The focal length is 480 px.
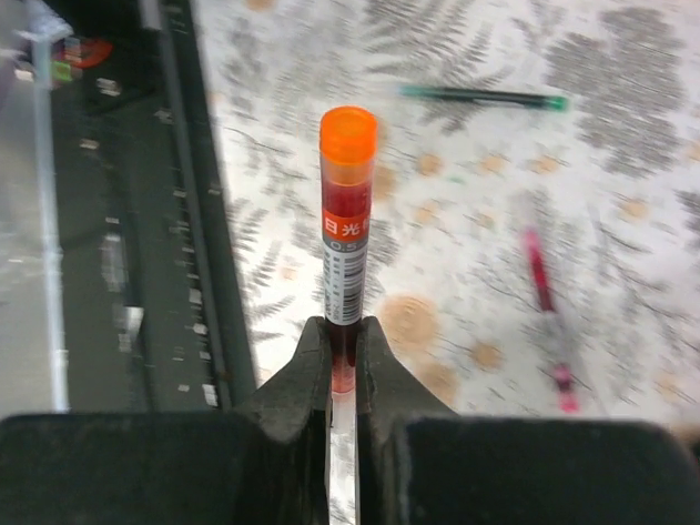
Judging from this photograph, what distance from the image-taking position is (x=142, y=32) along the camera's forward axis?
439mm

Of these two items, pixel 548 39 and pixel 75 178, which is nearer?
pixel 548 39

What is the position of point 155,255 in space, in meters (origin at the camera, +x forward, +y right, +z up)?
(0.375, -0.152, 0.005)

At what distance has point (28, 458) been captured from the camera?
3.1 centimetres

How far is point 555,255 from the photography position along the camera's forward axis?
30.8cm

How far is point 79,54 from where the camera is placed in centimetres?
45.1

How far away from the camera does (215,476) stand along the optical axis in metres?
0.030

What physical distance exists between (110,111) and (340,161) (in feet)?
1.378

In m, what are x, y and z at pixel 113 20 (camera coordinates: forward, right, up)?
(0.430, -0.213, 0.218)

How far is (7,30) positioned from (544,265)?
0.563 meters

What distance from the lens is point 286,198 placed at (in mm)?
364

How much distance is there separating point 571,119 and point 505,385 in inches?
7.33

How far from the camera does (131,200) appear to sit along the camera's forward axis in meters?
0.394

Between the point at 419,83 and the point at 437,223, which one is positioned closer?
the point at 437,223

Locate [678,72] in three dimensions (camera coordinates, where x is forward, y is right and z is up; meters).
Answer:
(0.321, 0.220, 0.127)

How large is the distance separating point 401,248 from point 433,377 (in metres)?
0.090

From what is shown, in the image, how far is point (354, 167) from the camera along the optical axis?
3.21 inches

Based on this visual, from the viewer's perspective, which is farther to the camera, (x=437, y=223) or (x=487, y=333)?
(x=437, y=223)

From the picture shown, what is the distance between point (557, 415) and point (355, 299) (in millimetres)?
225

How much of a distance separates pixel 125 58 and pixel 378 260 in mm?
307

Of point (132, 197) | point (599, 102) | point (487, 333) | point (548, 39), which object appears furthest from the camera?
point (132, 197)

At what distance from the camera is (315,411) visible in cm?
7.6

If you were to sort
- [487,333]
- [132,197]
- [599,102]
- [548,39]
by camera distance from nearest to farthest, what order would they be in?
[487,333], [599,102], [548,39], [132,197]
